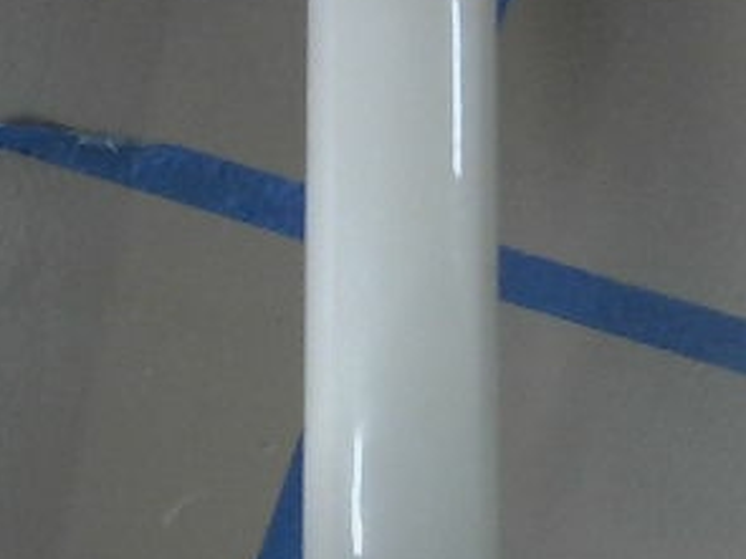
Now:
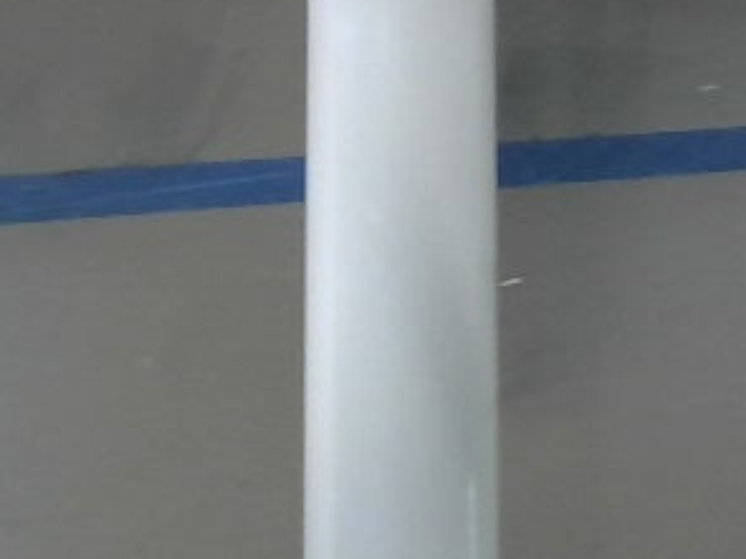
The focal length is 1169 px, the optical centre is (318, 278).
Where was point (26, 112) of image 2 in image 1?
out of view
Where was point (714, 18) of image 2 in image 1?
out of view
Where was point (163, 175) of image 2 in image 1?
out of view
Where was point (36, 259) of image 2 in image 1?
out of view
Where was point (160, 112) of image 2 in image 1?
out of view
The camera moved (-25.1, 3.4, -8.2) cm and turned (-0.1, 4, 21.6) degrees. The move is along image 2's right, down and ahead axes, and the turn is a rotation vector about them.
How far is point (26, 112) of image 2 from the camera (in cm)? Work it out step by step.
In image 1: out of view, so can't triangulate
Estimated depth ≈ 23.9 cm
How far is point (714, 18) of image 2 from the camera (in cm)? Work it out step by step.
In image 1: out of view, so can't triangulate
Estimated depth ≈ 26.0 cm
